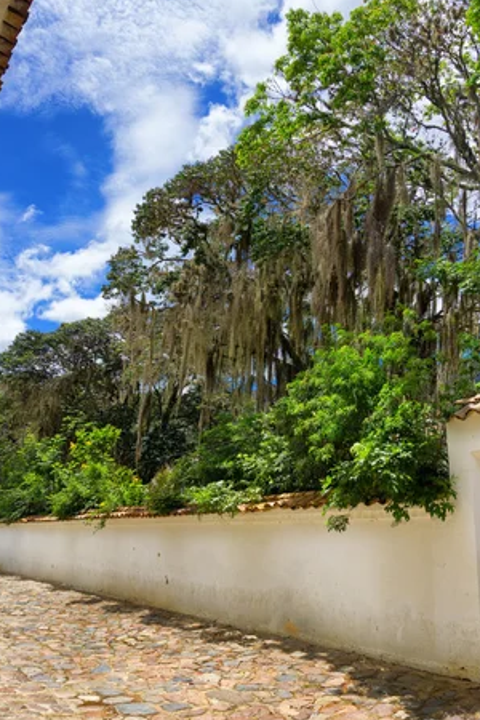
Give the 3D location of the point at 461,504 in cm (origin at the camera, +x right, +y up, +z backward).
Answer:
(184, -120, -581)

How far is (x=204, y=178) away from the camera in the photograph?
16.3 metres

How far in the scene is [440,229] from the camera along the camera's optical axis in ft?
39.8

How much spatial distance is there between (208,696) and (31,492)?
1215cm

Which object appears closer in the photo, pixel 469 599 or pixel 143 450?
pixel 469 599

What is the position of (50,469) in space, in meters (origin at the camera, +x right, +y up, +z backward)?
(-4.51, -2.60, -16.91)

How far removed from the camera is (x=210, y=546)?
9.32 m

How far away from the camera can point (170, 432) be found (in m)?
19.9

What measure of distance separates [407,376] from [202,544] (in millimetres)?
4190

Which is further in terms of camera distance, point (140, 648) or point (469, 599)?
point (140, 648)

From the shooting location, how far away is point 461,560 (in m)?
5.75

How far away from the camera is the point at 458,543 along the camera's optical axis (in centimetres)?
581

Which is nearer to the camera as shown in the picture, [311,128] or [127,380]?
[311,128]

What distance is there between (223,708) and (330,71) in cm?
1038

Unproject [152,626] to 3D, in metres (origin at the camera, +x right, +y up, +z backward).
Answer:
(-1.08, -3.31, -8.88)

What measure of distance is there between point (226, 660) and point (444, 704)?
94.9 inches

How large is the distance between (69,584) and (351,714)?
33.2ft

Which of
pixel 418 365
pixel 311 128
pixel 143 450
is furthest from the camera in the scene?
pixel 143 450

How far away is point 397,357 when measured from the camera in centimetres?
688

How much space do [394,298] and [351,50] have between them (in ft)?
14.6

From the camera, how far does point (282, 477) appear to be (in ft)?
27.4

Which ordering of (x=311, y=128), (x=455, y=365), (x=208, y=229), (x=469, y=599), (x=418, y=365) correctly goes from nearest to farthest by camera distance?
(x=469, y=599)
(x=418, y=365)
(x=455, y=365)
(x=311, y=128)
(x=208, y=229)

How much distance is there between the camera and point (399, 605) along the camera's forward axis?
631 cm
